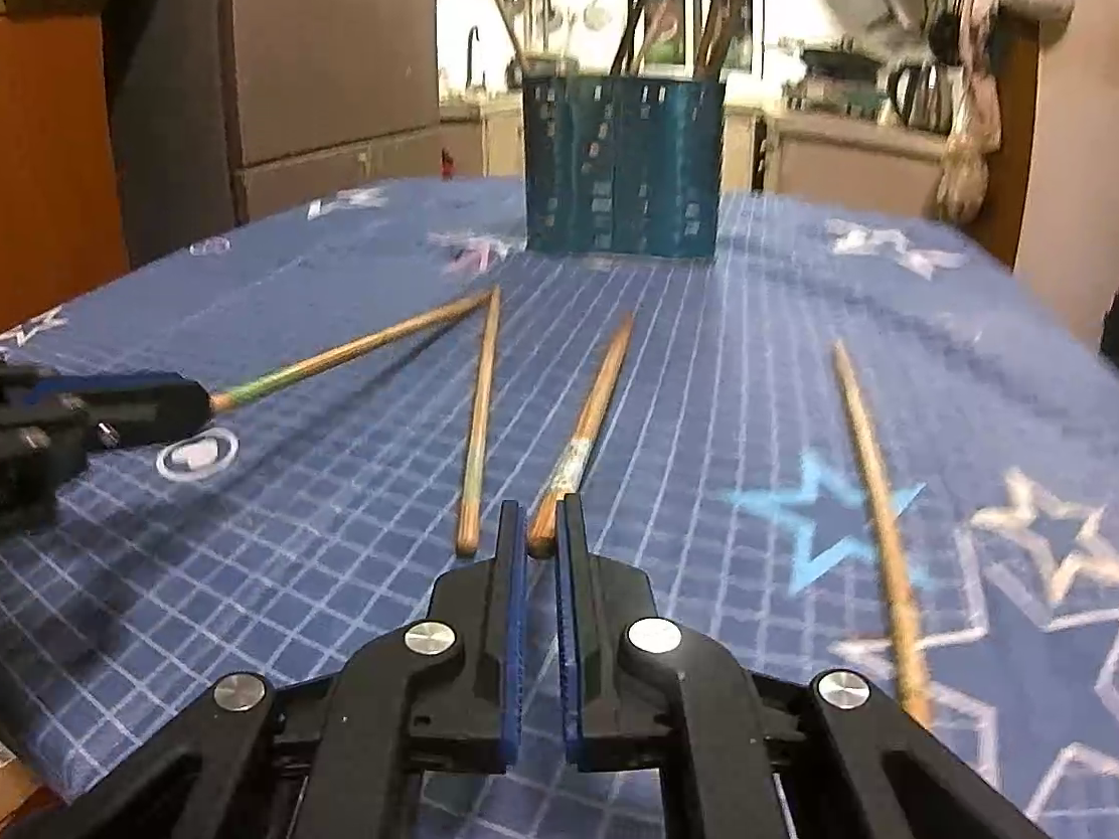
Let's figure out how wide the holder is. Answer: approx. 5.6in
What's the z-distance of the holder from the camera? Answer: approx. 16.6in
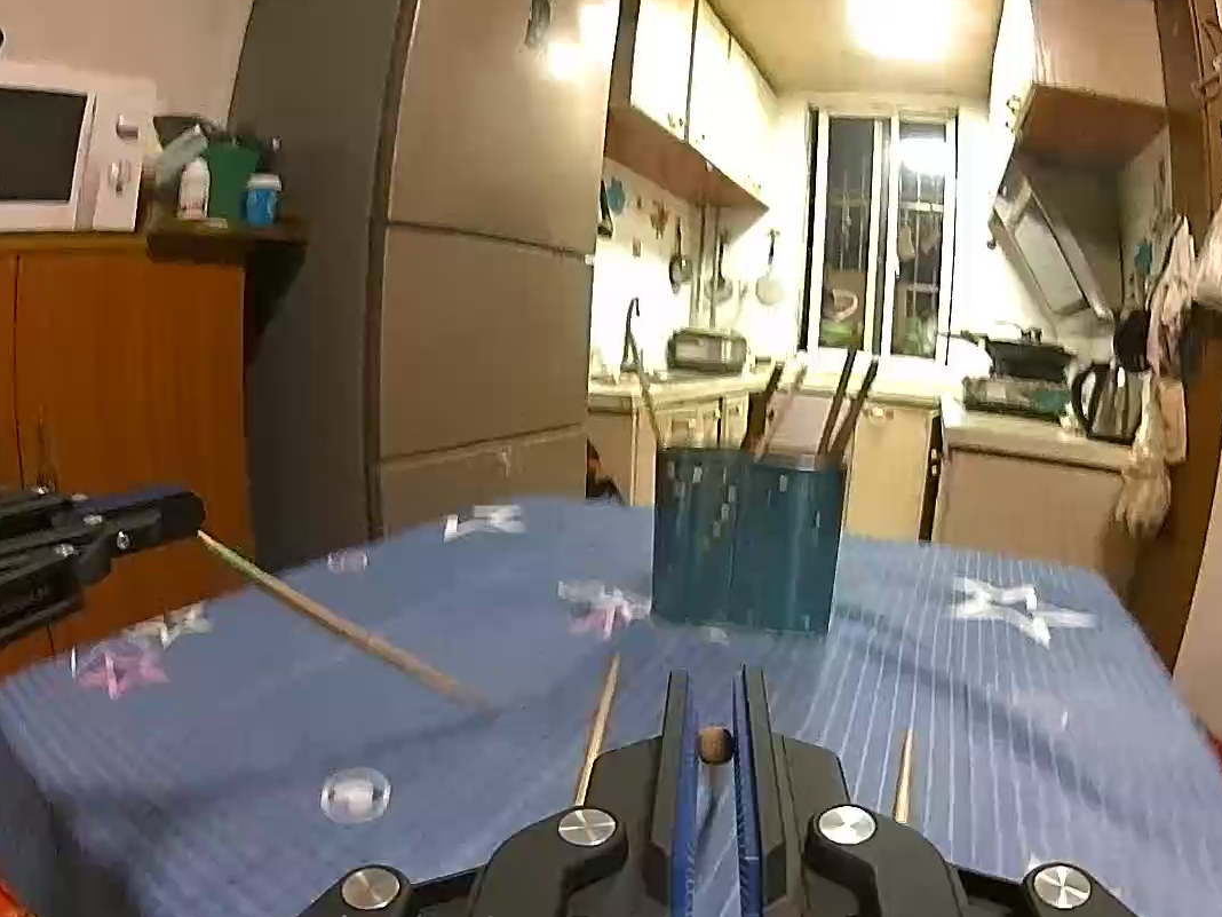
Let's figure out how wide the teal holder is. Answer: approx. 5.6in
What's the z-distance of the teal holder from the camera? Answer: approx. 20.9in
